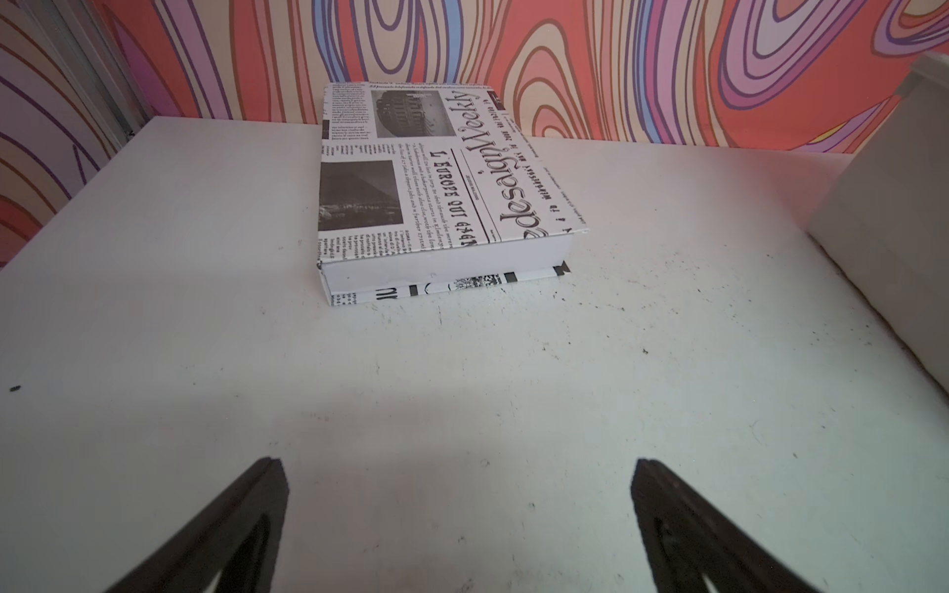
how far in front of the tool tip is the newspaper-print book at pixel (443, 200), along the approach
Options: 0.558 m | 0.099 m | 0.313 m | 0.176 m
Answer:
0.176 m
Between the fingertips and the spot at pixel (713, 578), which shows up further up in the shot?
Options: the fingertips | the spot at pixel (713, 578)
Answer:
the fingertips
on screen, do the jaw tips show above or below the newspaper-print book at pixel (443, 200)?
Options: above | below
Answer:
below
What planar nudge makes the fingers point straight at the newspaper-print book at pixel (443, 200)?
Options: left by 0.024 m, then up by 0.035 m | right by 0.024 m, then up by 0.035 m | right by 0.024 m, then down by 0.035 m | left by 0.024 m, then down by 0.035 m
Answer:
left by 0.024 m, then up by 0.035 m
